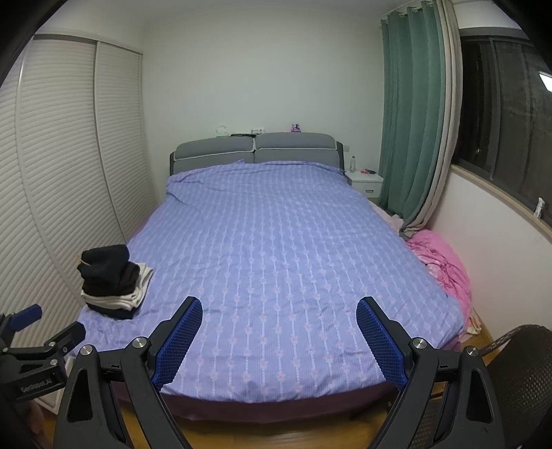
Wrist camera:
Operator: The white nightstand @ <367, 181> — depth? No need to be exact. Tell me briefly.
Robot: 7 feet, roughly.
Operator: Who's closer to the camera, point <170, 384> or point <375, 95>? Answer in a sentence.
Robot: Pretty sure it's point <170, 384>.
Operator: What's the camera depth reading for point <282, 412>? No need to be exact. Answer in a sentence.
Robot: It's roughly 2 feet from the lens.
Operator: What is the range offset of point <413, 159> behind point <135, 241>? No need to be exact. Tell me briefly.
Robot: Close to 2 feet.
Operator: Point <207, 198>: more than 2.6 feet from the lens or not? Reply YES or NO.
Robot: YES
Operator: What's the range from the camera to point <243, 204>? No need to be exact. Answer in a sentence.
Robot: It's 5 feet away.
